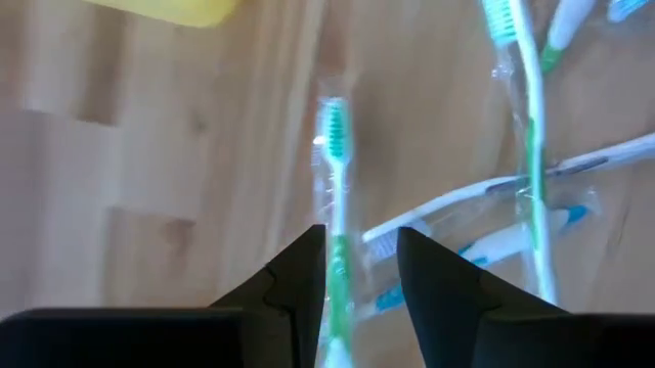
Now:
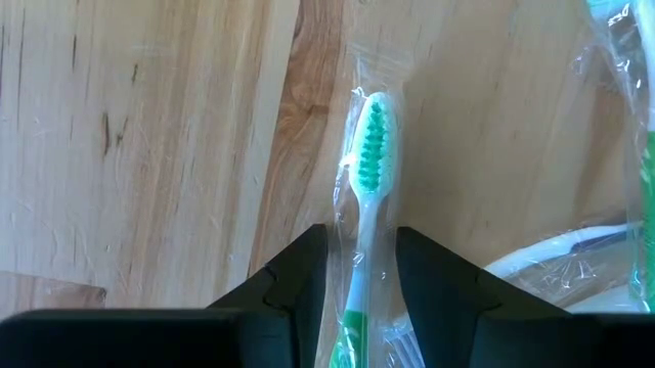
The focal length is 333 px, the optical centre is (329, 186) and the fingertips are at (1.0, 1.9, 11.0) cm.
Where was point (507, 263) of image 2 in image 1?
[443, 198]
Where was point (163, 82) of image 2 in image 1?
[230, 90]
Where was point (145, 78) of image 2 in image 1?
[220, 88]
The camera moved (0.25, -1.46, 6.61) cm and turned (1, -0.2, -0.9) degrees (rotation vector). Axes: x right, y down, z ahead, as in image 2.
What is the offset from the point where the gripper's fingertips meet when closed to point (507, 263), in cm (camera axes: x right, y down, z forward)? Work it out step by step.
In image 1: (443, 198)
Lens distortion: small
With the camera's turn undone = (443, 198) rotated by (-1, 0.2, 0.9) degrees = (444, 206)
Shift in x = 444 - 507 = -63 px
Pixels from centre = 444 - 329 = 115 px
Depth = (focal length * move right - pixels from centre * move ahead) / shift = (333 * 0.25 - 115 * 6.61) / (-63) = (83.25 - 760.15) / (-63) = -676.9 / (-63) = 10.7 cm
Right of the camera = (x - centre x) * depth / focal length = (507 - 329) * 10.7 / 333 = 5.7 cm
Down from the camera = (y - centre y) * depth / focal length = (263 - 186) * 10.7 / 333 = 2.5 cm
From the fingertips = (right, down, depth) - fingertips = (5.7, 2.5, 10.7) - (1.0, 1.9, 11.0) = (4.7, 0.6, -0.3) cm
Would the fingertips close on that exact spot? maybe
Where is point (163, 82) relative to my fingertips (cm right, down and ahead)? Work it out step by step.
In image 1: (230, 90)
Lens distortion: small
With the camera's turn undone = (230, 90) rotated by (-1, 0.2, 0.9) degrees = (233, 95)
Shift in x = 233 - 163 = 70 px
Pixels from centre = 233 - 329 = -96 px
Depth = (focal length * move right - pixels from centre * move ahead) / shift = (333 * 0.25 - (-96) * 6.61) / 70 = (83.25 - (-634.56)) / 70 = 717.81 / 70 = 10.3 cm
Right of the camera = (x - centre x) * depth / focal length = (163 - 329) * 10.3 / 333 = -5.1 cm
Down from the camera = (y - centre y) * depth / focal length = (82 - 186) * 10.3 / 333 = -3.2 cm
From the fingertips = (right, down, depth) - fingertips = (-5.1, -3.2, 10.3) - (1.0, 1.9, 11.0) = (-6.1, -5.1, -0.7) cm
Would the fingertips close on that exact spot? no
